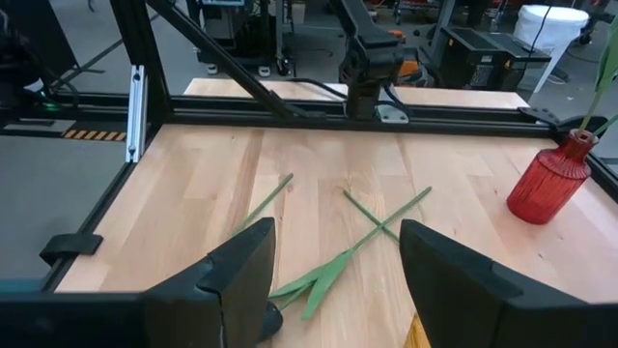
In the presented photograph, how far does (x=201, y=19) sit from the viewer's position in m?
2.334

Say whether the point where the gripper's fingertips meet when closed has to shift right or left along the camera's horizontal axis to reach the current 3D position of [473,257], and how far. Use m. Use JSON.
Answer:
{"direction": "right", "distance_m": 0.029}

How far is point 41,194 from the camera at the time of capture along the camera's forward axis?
1485 mm

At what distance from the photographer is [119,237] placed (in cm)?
37.1

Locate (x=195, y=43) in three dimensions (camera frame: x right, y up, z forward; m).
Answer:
(-0.172, 0.196, 0.463)

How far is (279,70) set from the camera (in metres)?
2.611

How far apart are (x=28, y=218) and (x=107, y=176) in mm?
358

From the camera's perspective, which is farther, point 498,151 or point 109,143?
point 109,143

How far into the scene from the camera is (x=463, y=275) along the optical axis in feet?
0.227

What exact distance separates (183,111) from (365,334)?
0.464 metres

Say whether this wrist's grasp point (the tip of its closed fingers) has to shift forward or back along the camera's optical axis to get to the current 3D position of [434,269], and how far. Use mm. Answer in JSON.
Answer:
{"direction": "back", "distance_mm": 27}

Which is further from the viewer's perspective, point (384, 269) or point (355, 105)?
point (355, 105)

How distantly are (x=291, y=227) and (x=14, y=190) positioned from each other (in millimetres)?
1786

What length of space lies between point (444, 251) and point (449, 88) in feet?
7.413

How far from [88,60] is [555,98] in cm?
389.9

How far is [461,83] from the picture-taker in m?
1.974

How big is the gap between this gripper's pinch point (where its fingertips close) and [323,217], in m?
0.301

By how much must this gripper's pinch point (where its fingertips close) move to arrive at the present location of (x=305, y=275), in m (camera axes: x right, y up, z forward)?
(-0.016, -0.091, 0.230)

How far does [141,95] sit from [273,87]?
264 mm

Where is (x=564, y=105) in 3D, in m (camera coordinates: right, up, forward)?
(1.990, 0.545, 2.426)

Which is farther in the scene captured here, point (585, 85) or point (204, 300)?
point (585, 85)

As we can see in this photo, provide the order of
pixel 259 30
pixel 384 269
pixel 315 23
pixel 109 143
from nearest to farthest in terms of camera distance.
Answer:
pixel 384 269 → pixel 109 143 → pixel 259 30 → pixel 315 23

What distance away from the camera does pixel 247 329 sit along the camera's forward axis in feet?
0.244

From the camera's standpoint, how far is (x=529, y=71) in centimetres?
187.1

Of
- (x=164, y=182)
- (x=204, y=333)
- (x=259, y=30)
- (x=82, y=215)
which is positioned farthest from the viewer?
(x=259, y=30)

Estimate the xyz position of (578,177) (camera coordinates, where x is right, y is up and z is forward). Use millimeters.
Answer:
(315, -2, 363)

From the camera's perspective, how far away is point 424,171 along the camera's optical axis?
0.486 metres
